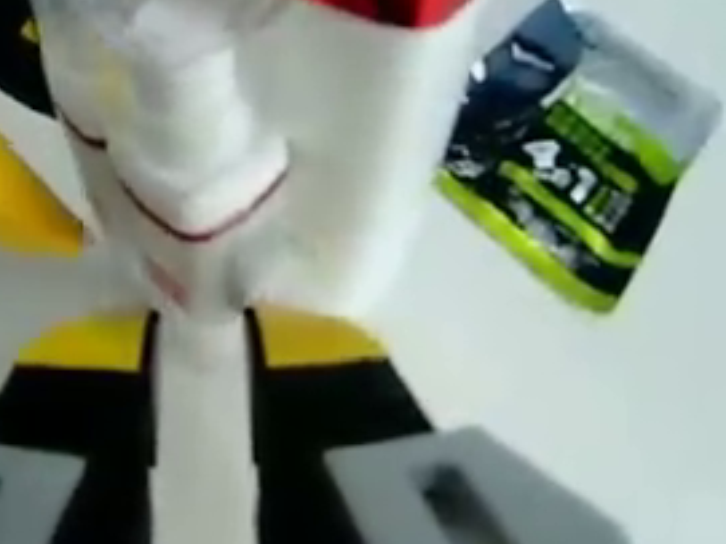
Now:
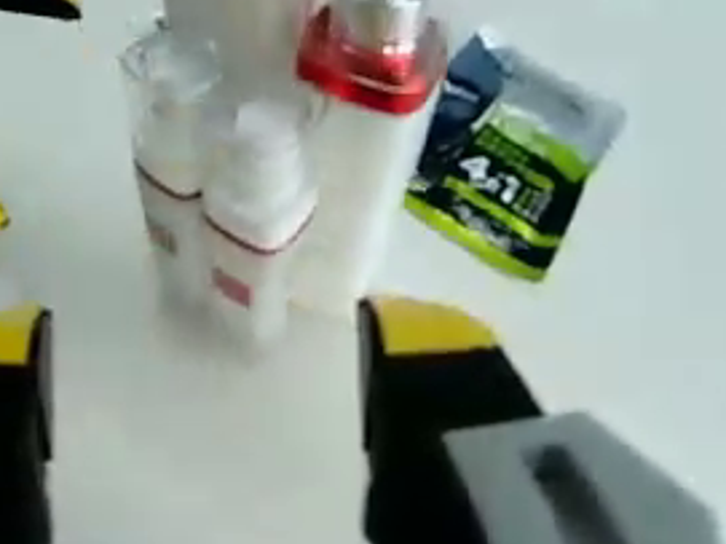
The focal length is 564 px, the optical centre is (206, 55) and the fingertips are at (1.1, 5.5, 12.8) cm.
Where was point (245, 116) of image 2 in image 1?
[147, 16]
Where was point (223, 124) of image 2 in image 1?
[114, 28]
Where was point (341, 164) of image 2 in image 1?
[328, 113]
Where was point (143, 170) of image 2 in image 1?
[61, 109]
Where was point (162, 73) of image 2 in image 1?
out of view
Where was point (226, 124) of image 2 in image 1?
[118, 28]
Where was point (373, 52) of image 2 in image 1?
out of view
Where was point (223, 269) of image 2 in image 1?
[153, 258]
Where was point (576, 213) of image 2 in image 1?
[661, 226]
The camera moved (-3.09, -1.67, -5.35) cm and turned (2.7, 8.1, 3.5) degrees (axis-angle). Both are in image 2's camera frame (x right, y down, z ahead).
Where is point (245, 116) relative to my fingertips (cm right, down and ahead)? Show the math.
In image 1: (147, 16)
Lens distortion: small
Corrected for the turn = (147, 16) rotated by (-2.7, -8.1, -3.5) degrees = (63, 48)
Shift in x = 63 - 245 = -182 px
Pixels from centre = 63 - 206 = -143 px
Depth = (focal length * move right - pixels from centre * move ahead) / shift = (564 * (-3.09) - (-143) * (-5.35)) / (-182) = (-1742.76 - 765.05) / (-182) = -2507.81 / (-182) = 13.8 cm
Right of the camera = (x - centre x) * depth / focal length = (245 - 206) * 13.8 / 564 = 1.0 cm
Down from the camera = (y - centre y) * depth / focal length = (116 - 55) * 13.8 / 564 = 1.5 cm
From the fingertips = (right, down, depth) - fingertips = (1.0, 1.5, 13.8) - (1.1, 5.5, 12.8) = (-0.1, -4.0, 1.0) cm
Between the fingers? no
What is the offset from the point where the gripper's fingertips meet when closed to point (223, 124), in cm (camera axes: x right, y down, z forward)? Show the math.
In image 1: (114, 28)
Lens distortion: small
Corrected for the turn = (114, 28) rotated by (-2.7, -8.1, -3.5) degrees = (29, 63)
Shift in x = 29 - 223 = -194 px
Pixels from centre = 29 - 206 = -177 px
Depth = (focal length * move right - pixels from centre * move ahead) / shift = (564 * (-3.09) - (-177) * (-5.35)) / (-194) = (-1742.76 - 946.95) / (-194) = -2689.71 / (-194) = 13.9 cm
Right of the camera = (x - centre x) * depth / focal length = (223 - 206) * 13.9 / 564 = 0.4 cm
Down from the camera = (y - centre y) * depth / focal length = (124 - 55) * 13.9 / 564 = 1.7 cm
From the fingertips = (right, down, depth) - fingertips = (0.4, 1.7, 13.9) - (1.1, 5.5, 12.8) = (-0.7, -3.8, 1.1) cm
Between the fingers? no
